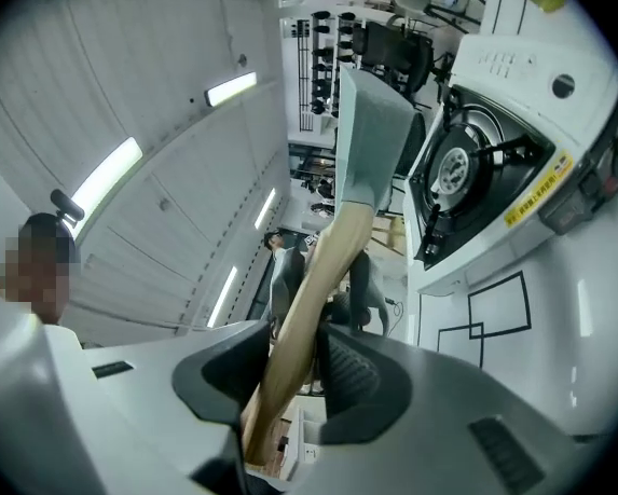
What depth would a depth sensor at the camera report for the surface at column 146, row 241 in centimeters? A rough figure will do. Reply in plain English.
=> Around 132cm.
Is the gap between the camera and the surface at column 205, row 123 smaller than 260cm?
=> Yes.
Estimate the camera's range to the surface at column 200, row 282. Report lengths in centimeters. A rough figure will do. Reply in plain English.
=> Roughly 245cm from the viewpoint.
